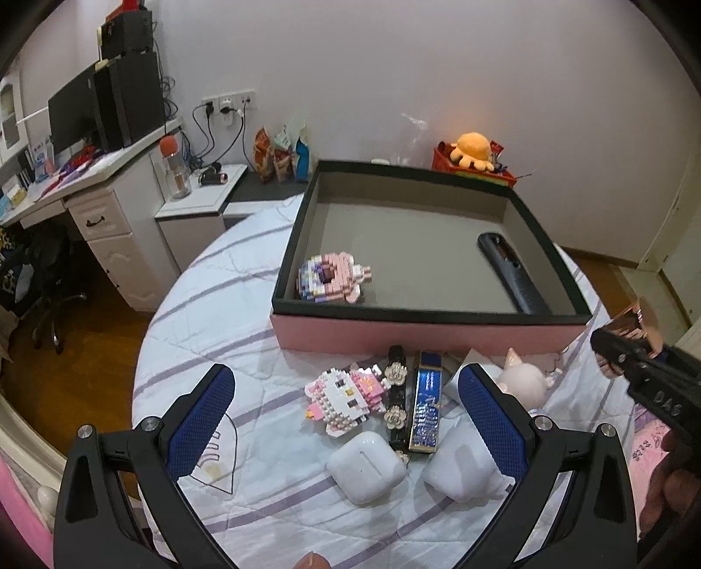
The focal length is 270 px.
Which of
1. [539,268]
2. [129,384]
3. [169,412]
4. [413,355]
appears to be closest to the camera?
[169,412]

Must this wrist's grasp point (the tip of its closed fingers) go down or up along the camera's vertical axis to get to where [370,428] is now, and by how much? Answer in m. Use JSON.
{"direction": "down", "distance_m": 0.064}

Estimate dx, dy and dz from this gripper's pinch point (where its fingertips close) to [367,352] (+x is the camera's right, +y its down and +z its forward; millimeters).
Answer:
(19, 16, 78)

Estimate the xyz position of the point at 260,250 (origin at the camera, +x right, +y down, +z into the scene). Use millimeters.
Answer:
(-93, -42, 289)

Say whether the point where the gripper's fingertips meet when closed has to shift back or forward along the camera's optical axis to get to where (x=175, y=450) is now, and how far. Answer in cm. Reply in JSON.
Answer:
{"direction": "back", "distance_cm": 7.4}

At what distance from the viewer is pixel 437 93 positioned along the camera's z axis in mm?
853

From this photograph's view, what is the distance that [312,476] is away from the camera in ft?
0.482

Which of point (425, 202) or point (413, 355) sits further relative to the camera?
point (425, 202)

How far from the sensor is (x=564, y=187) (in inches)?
43.52

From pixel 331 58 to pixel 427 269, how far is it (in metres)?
1.007

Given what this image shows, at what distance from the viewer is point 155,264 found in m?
0.889

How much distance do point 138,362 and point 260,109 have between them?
3.629ft

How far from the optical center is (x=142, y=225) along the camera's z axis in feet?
2.550

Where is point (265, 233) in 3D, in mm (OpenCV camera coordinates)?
(-93, -65, 308)

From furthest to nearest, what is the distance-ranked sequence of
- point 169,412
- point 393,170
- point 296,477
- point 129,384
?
point 129,384, point 393,170, point 296,477, point 169,412

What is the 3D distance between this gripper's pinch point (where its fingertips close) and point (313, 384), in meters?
0.063

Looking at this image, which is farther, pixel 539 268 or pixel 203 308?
pixel 539 268

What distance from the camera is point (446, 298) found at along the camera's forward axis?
251 millimetres

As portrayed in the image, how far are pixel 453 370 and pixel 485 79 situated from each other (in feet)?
4.008

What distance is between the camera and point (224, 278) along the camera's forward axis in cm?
25.9

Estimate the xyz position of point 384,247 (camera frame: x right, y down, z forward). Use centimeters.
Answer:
(4.5, -4.6, 29.7)

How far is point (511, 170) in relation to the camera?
108.3cm

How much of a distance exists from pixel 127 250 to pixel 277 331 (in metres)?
0.975

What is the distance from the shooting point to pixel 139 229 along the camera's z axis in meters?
0.760

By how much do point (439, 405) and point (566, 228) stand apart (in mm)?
1896

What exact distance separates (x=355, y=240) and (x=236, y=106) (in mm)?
1033

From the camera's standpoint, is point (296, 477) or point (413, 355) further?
point (413, 355)
